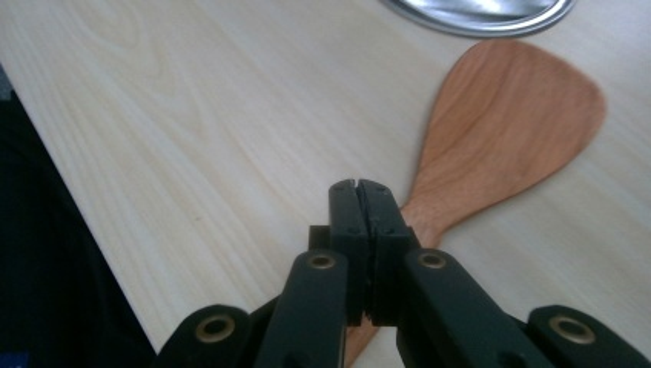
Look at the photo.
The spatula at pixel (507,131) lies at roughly 16.5 centimetres from the camera.
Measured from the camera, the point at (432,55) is 19.0 centimetres away.
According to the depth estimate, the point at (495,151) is 15.9 centimetres from the camera.
